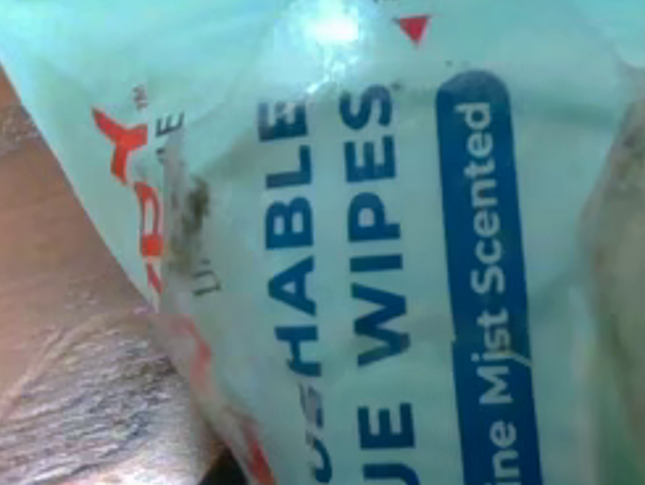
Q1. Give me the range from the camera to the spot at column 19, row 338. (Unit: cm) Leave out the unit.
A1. 10.5

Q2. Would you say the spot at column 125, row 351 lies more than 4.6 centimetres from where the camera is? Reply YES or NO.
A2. YES

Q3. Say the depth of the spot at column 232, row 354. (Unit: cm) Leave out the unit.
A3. 7.5

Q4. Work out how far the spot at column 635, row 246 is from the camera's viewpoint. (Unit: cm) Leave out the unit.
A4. 7.0

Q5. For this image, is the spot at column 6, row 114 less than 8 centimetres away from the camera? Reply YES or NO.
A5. NO

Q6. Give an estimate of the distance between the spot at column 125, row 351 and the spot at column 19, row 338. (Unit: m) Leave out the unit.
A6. 0.012

